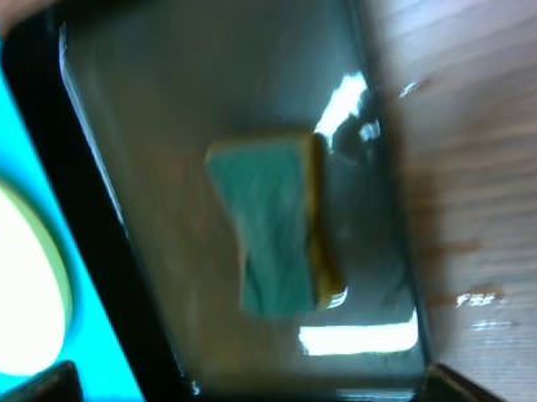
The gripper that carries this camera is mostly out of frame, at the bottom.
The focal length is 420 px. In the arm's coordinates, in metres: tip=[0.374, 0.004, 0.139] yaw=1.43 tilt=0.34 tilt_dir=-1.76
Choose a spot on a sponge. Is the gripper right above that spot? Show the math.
Sponge: at (263, 168)
Going straight down, the gripper lands at: (343, 194)
Error right in the picture ≈ -0.038 m
Error up in the picture ≈ 0.016 m
Picture right, in the arm's axes = (cos(yaw), sin(yaw)) = (cos(1.43), sin(1.43)) = (0.140, 0.990)
Picture up, in the arm's axes = (-sin(yaw), cos(yaw)) = (-0.990, 0.140)
Move = error right · picture right + error up · picture up = -0.038 · (0.140, 0.990) + 0.016 · (-0.990, 0.140) = (-0.021, -0.035) m
Target = tip + move = (0.374, 0.004) + (-0.021, -0.035) = (0.353, -0.031) m
Length of the move = √((-0.021)² + (-0.035)²) = 0.041 m
Lined up (within 0.02 m)? 0.041 ≥ 0.02, so no
